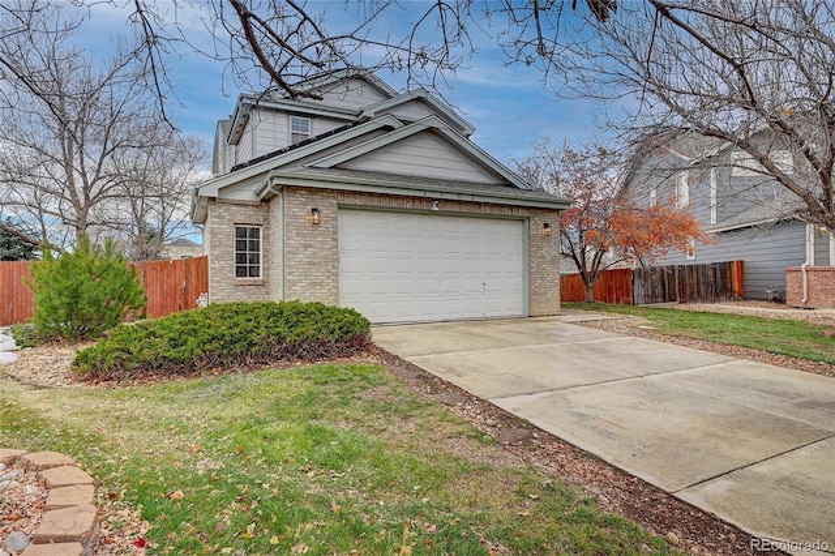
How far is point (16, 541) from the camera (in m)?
2.189
